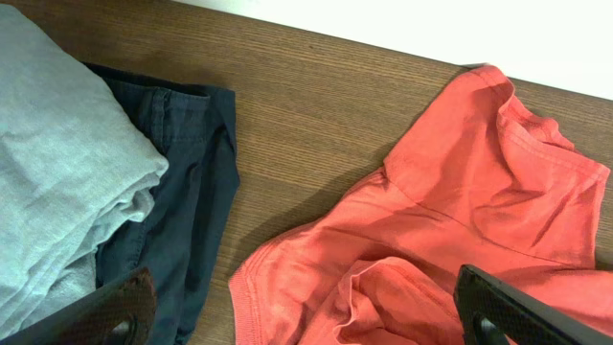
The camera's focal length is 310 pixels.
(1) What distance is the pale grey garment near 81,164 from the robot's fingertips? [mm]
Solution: 178 mm
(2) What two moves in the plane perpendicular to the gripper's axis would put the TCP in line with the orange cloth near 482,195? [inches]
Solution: Right 6.4 in and down 2.8 in
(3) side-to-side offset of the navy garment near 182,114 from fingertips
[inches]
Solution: Left 3.8 in
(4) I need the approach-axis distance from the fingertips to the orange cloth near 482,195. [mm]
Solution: 177 mm
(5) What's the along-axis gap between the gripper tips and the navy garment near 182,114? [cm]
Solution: 16.3 cm
